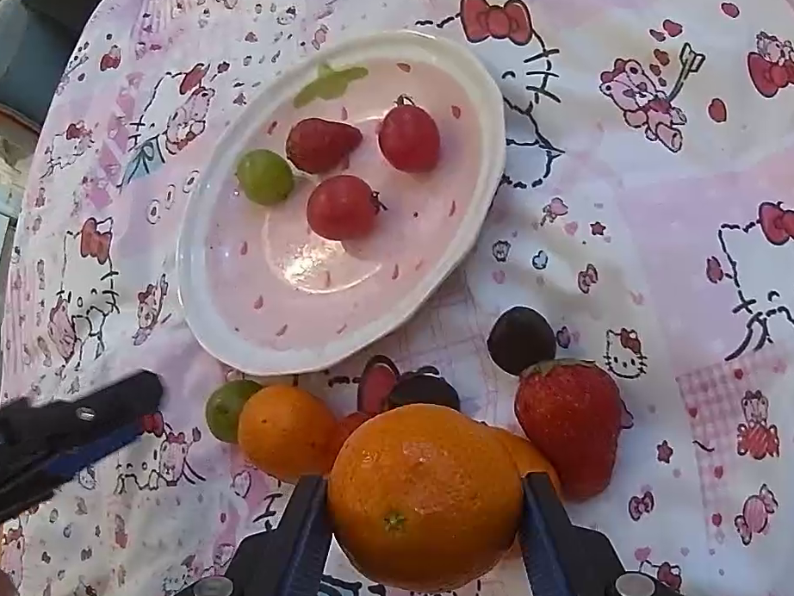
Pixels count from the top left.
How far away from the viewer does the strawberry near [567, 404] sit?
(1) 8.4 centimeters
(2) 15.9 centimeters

2

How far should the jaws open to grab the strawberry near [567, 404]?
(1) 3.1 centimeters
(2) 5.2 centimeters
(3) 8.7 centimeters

1

